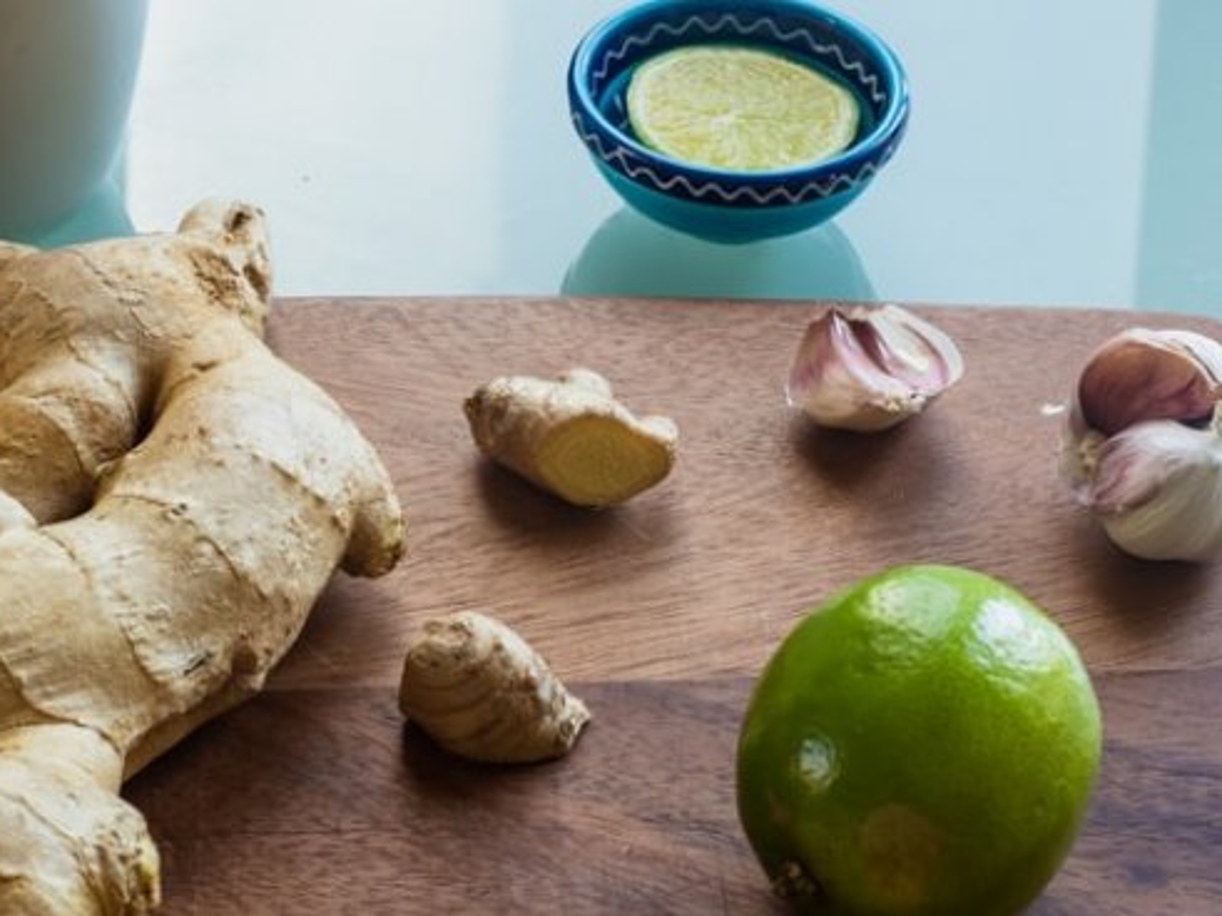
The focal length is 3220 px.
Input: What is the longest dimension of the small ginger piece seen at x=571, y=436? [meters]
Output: 0.040
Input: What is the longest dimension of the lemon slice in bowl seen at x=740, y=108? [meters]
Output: 0.048
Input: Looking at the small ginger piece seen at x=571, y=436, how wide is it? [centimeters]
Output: 2.4
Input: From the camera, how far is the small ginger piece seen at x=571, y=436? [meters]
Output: 0.595
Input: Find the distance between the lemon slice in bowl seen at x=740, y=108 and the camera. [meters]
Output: 0.672
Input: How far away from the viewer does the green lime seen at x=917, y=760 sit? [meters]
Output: 0.505
